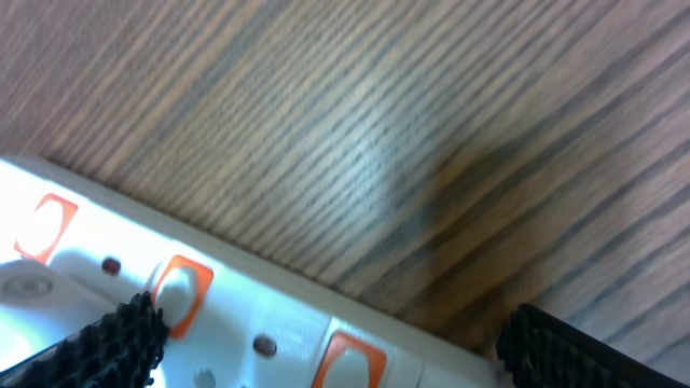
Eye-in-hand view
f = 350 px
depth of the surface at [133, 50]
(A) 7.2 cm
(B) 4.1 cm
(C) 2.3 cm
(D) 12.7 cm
(D)
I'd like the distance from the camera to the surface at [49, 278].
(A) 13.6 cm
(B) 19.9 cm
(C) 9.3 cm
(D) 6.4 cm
(C)
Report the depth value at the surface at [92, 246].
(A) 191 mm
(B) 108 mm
(B)
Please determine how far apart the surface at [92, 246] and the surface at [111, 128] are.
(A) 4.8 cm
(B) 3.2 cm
(A)
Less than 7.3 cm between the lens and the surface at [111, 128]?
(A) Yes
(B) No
(B)
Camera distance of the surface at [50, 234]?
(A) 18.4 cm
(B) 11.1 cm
(B)
